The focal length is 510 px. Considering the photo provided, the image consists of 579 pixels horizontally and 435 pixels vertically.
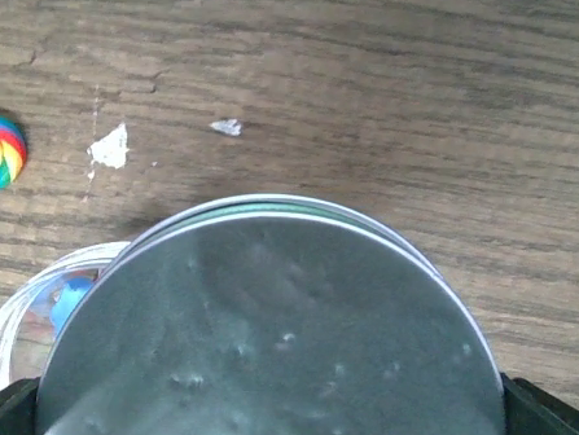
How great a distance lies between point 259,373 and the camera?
0.261ft

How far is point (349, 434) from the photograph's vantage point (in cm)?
8.1

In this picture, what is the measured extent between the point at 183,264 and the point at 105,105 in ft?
0.383

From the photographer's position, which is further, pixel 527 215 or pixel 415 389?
pixel 527 215

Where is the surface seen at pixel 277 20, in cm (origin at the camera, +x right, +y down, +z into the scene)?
(-0.4, -6.5, 16.7)

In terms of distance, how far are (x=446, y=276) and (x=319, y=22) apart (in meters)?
0.096

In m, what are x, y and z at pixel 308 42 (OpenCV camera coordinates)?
(0.006, -0.058, 0.168)

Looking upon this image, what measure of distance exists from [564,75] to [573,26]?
1.5 centimetres

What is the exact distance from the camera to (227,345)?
0.079m

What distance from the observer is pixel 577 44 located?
0.164 meters

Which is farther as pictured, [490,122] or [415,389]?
[490,122]

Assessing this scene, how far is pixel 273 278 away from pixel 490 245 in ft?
0.391

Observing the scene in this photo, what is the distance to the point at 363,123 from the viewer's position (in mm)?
171

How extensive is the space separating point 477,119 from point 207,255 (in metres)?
0.123

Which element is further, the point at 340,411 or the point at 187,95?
the point at 187,95

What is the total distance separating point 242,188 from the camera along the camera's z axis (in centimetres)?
17.6

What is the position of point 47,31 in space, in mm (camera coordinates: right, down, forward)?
(-84, -64, 171)

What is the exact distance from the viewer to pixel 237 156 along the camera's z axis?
0.572ft

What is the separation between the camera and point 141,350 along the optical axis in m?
0.079

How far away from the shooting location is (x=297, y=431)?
8.0 cm

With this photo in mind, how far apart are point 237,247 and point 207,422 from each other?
29mm
